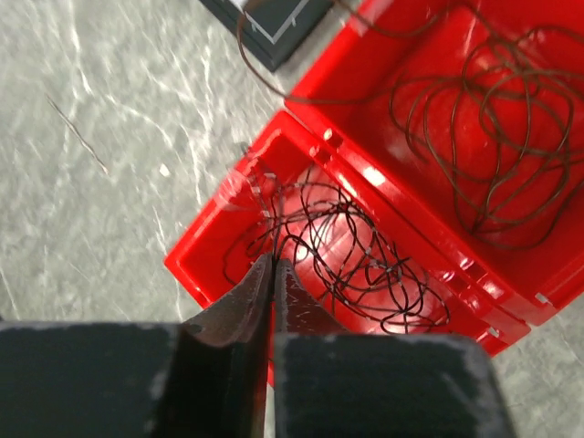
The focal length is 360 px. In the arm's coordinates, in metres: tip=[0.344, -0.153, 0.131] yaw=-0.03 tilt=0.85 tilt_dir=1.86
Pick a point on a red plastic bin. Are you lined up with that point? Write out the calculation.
Red plastic bin: pixel (534, 282)
Going straight down, the gripper lands at: (339, 233)
Gap right in the picture: about 0.115 m
Gap up in the picture: about -0.017 m
Picture right, in the arm's axes = (cos(yaw), sin(yaw)) = (cos(-0.03), sin(-0.03)) = (1.000, -0.030)
Picture up, in the arm's axes = (-sin(yaw), cos(yaw)) = (0.030, 1.000)
Move = gap right * picture right + gap up * picture up = 0.115 * (1.000, -0.030) + (-0.017) * (0.030, 1.000) = (0.114, -0.020) m
Target = tip + move = (0.344, -0.153) + (0.114, -0.020) = (0.458, -0.173) m
Length of the move = sqrt(0.114^2 + (-0.020)^2) = 0.116 m
Lined up (within 0.02 m)? 0.116 >= 0.02, so no
